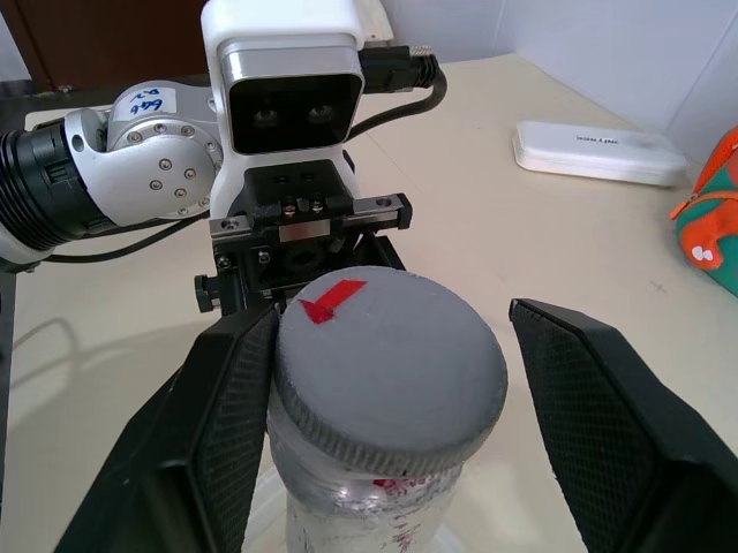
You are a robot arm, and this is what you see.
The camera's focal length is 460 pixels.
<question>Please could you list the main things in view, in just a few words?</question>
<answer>Robot arm, gripper jaws, lidded jar, white case, orange-and-green item, table</answer>
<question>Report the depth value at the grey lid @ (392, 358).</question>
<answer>Estimated at 8.5 centimetres.</answer>
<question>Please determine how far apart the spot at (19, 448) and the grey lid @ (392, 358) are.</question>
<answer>My estimate is 31.3 centimetres.</answer>
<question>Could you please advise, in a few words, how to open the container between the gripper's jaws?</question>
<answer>Hold the body steady, twist the lid</answer>
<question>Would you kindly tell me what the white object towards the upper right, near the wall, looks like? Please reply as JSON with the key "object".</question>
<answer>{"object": "slim white case"}</answer>
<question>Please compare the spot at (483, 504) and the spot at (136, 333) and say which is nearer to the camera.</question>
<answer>It looks like the spot at (483, 504) is nearer.</answer>
